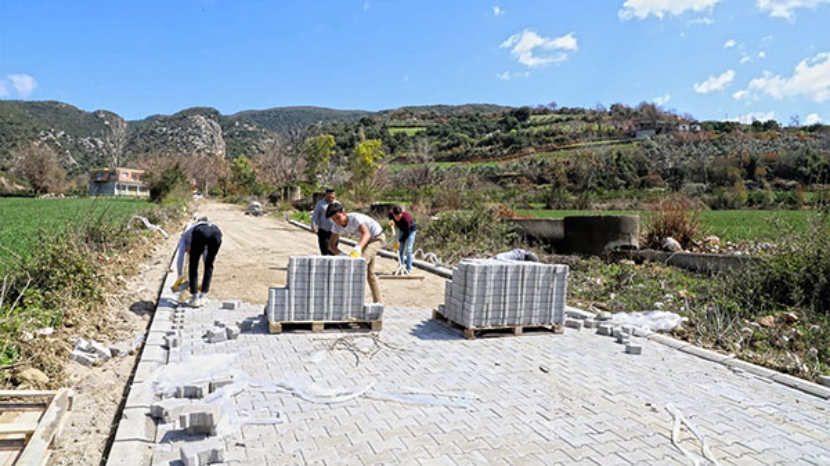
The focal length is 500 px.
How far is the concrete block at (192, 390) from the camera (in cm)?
413.3
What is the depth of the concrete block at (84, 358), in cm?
497.7
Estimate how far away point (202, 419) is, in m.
3.436
